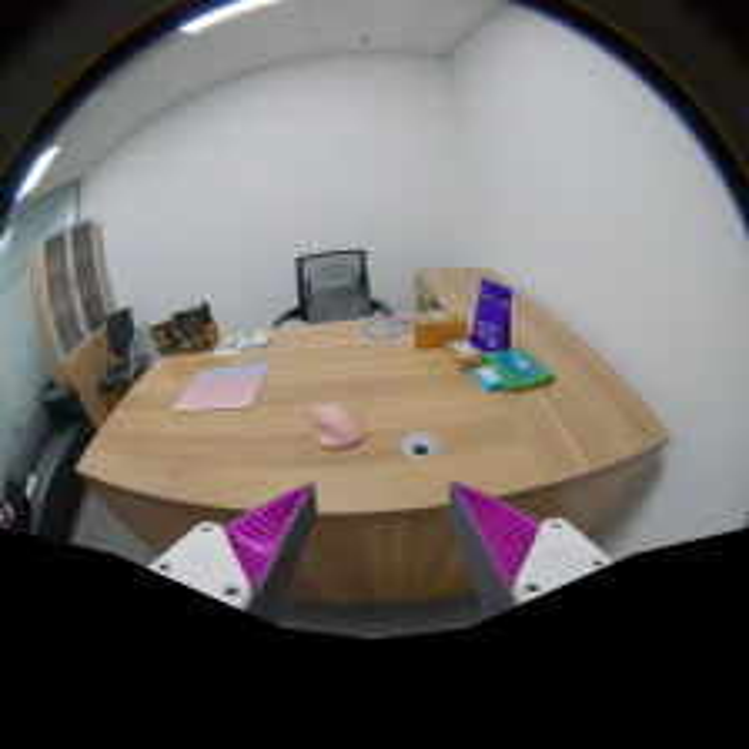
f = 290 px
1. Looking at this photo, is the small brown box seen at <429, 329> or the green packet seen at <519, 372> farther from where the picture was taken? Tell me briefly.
I think the small brown box.
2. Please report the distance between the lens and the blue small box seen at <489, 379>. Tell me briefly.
64.2 cm, roughly.
